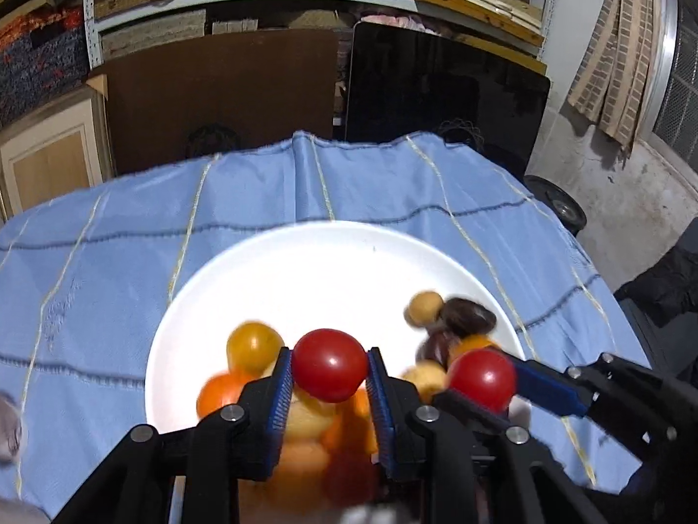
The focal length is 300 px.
closer to viewer the dark screen at (445, 91) vs the blue checked cloth at (88, 263) ... blue checked cloth
the red cherry tomato at (330, 364) span across (centimetres) ... 2.9
greater camera distance (the white plate at (333, 263), the red cherry tomato at (330, 364)) ... white plate
the brown board at (220, 91) distance from viewpoint (centimetres) ... 83.1
